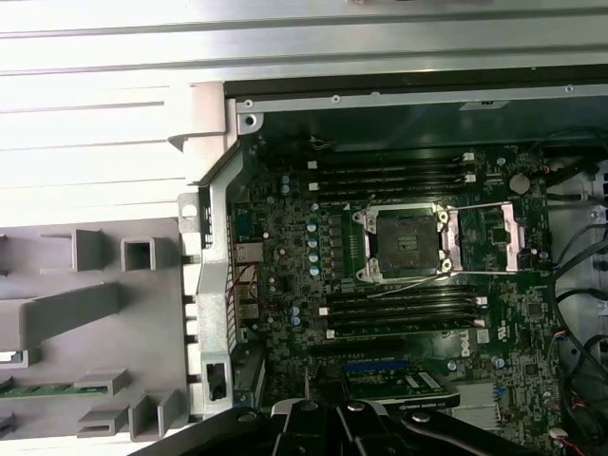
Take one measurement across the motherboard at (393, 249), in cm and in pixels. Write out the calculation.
True size ≈ 23.2 cm
Edge pixels: (393, 150), (395, 412)
Size in the image = √((395 − 393)² + (412 − 150)²) = 262 px
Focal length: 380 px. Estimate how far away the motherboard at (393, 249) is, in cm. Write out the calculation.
Depth = focal length × true size / size in the image = 380 × 23.2 / 262 = 33.6 cm
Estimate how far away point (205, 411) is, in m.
0.206
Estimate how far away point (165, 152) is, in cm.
38.1
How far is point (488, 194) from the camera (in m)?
0.367
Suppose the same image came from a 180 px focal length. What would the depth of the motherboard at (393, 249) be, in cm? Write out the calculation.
Depth = focal length × true size / size in the image = 180 × 23.2 / 262 = 15.9 cm
